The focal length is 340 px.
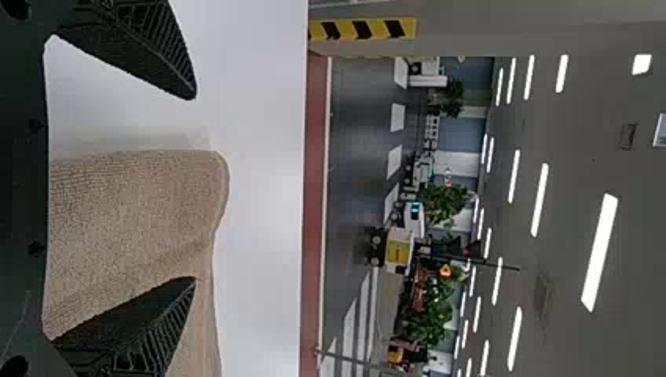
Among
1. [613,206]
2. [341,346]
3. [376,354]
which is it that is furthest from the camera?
[376,354]

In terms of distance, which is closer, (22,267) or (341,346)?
(22,267)

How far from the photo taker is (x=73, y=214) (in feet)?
0.677

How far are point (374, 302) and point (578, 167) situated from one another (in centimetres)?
399.9

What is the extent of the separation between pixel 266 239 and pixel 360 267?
4.842 m

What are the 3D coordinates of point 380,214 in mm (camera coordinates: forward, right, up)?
(6348, 888, -509)

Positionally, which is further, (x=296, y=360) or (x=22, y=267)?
(x=296, y=360)

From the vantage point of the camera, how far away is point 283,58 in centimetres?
44.4

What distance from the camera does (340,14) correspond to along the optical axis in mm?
1949

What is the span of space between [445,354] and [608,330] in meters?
10.258

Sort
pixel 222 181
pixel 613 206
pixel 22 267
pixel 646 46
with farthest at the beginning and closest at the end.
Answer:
pixel 613 206, pixel 646 46, pixel 222 181, pixel 22 267

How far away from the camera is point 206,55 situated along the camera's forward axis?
1.002ft

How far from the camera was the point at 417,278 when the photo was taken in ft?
36.788

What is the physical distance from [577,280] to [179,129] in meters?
4.860

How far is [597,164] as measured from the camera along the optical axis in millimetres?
3762

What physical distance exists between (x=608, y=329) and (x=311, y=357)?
2.837 metres

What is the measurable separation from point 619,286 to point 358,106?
3.191 m

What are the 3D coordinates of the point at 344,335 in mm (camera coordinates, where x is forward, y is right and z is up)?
(4588, 157, -2007)

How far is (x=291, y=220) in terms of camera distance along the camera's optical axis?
52.5cm

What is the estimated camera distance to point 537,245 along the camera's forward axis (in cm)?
555.4

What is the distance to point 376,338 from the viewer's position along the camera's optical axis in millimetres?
7044

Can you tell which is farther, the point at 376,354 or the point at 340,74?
the point at 376,354

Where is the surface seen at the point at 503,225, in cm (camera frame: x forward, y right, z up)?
(845.8, 425.0, -95.8)
